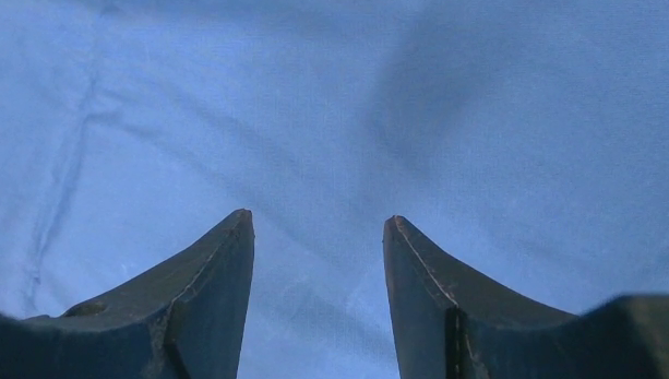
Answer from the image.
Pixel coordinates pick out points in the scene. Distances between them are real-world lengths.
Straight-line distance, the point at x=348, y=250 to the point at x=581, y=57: fifteen centimetres.
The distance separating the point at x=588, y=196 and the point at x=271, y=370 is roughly twenty centimetres.
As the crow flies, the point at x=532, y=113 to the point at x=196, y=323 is nineteen centimetres.
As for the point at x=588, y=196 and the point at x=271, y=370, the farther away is the point at x=271, y=370.
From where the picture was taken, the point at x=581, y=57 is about twenty-one centimetres away.
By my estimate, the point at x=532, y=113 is twenty-two centimetres from the camera.
